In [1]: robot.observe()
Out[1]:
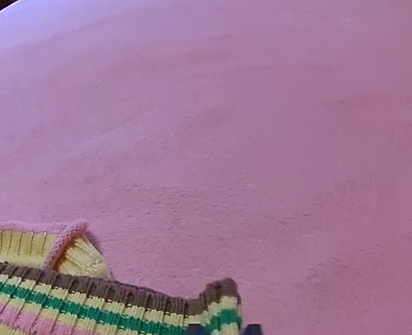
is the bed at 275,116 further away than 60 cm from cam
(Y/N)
N

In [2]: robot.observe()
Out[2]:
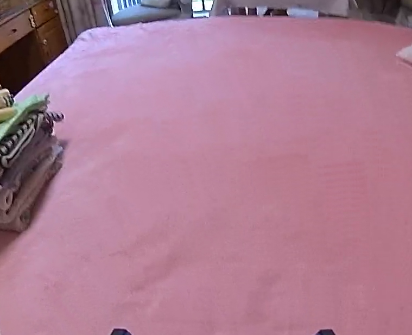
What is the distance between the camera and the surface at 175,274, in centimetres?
45.8 cm

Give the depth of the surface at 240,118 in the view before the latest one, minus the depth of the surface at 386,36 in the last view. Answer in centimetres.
-92.9 cm

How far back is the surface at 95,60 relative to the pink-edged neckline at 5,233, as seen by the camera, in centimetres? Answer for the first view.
18.2 cm

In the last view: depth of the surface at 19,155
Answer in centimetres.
54.7 cm

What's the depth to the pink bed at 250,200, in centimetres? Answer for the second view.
55.6 cm

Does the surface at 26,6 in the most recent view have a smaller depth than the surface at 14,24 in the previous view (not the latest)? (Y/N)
N

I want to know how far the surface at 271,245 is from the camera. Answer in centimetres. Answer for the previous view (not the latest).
16.6 cm

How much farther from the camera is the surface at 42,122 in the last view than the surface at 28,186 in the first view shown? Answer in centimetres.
40.7 cm

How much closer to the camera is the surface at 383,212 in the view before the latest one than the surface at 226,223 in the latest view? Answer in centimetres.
34.5 cm

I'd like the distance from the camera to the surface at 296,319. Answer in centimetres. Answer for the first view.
13.6 cm

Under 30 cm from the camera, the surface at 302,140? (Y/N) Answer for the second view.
N

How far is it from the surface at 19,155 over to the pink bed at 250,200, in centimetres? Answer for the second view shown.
42.3 cm

